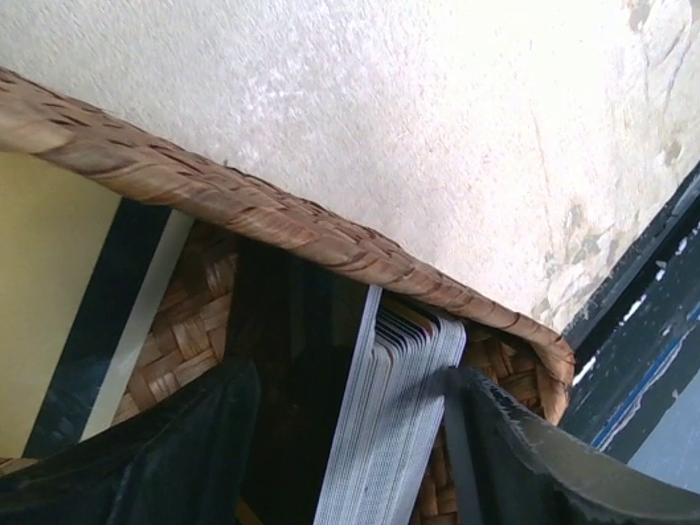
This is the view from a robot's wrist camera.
**Compare the surface at x=126, y=499 with the surface at x=565, y=142: which one is closer to the camera?**
the surface at x=126, y=499

**How far back from the lens is the surface at x=82, y=8? Round it. Spell it out.**
thirteen centimetres

**What's the depth of the surface at x=600, y=296 in this frame? Round it. Spell it out.**
twenty-nine centimetres

**Depth of the surface at x=177, y=113 from the viewer? Round it. Spell it out.**
fifteen centimetres

**What's the camera's distance to the surface at x=581, y=323? Round it. Spell it out.**
twenty-nine centimetres

**Tell me the distance between the surface at x=82, y=8 and the surface at x=629, y=134. Round it. Spell it out.**
twenty-two centimetres

**Find the distance between the surface at x=629, y=134 and the camera. Round it. Spell it out.**
twenty-five centimetres

